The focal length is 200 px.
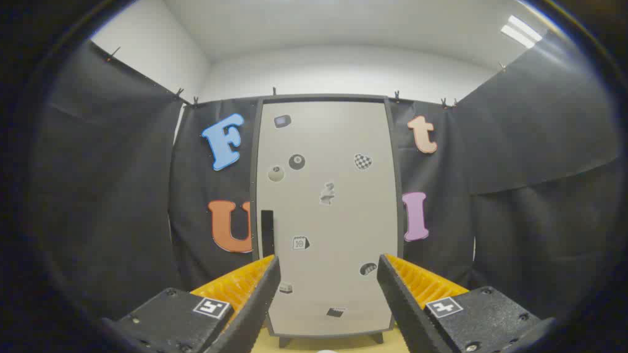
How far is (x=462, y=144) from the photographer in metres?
0.925

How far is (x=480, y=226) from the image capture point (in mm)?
749

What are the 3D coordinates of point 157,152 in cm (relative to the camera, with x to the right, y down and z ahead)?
(-96.7, -17.0, 92.2)

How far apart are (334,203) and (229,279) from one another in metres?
0.394

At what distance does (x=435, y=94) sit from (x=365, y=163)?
1557 millimetres

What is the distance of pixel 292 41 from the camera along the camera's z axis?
1.675m

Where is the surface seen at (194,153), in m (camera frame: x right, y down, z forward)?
(-0.774, -0.167, 1.105)

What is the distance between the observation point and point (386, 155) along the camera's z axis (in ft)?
1.634

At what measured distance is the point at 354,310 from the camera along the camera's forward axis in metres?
0.405

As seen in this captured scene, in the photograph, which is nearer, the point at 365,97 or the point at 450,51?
the point at 365,97

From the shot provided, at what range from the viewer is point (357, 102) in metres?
0.546

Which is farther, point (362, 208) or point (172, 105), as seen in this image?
point (172, 105)

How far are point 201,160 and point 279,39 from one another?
5.678 feet

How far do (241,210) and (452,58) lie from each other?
292.8 cm

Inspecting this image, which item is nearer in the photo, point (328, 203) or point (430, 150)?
point (328, 203)

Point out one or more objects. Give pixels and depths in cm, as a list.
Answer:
- tall pale shoe cabinet (328, 214): 47.3 cm
- dark vertical handle (267, 232): 46.2 cm

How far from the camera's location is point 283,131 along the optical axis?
53.5 centimetres

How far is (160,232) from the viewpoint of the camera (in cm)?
87.2
